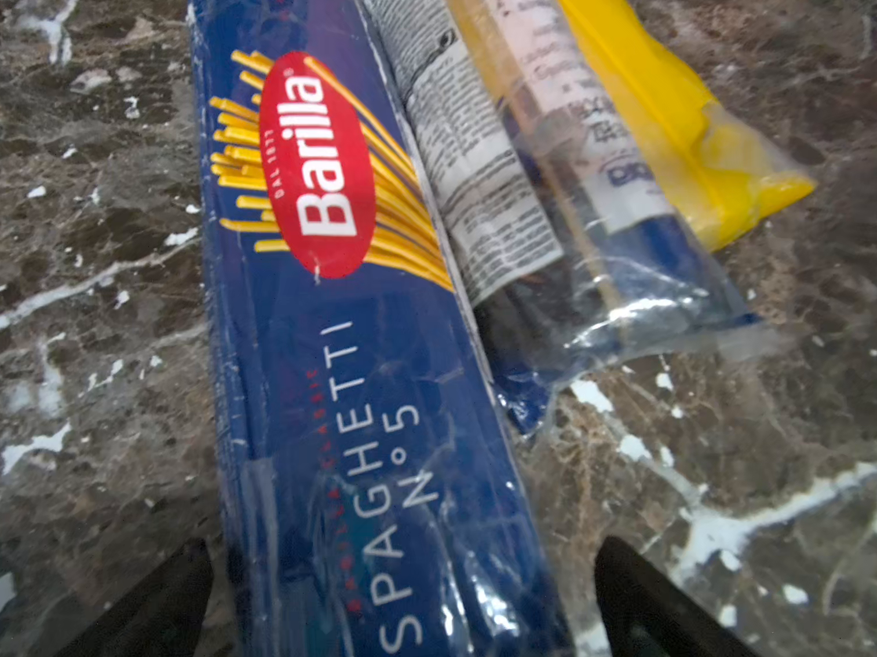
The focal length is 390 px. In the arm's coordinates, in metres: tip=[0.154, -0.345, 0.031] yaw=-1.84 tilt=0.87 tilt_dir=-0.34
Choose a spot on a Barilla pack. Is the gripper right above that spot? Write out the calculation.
Barilla pack: pixel (388, 572)
Where the gripper would land: (396, 562)
Offset right in the picture ≈ -0.003 m
Offset up in the picture ≈ -0.001 m
Picture right, in the arm's axes = (cos(yaw), sin(yaw)) = (cos(-1.84), sin(-1.84)) = (-0.266, -0.964)
Picture up, in the arm's axes = (-sin(yaw), cos(yaw)) = (0.964, -0.266)
Move = offset right × picture right + offset up × picture up = -0.003 × (-0.266, -0.964) + (-0.001) × (0.964, -0.266) = (0.000, 0.003) m
Goal = tip + move = (0.154, -0.345) + (0.000, 0.003) = (0.154, -0.342) m
Length of the move = √(0.000² + 0.003²) = 0.003 m
Lined up (within 0.02 m)? 0.003 < 0.02, so yes
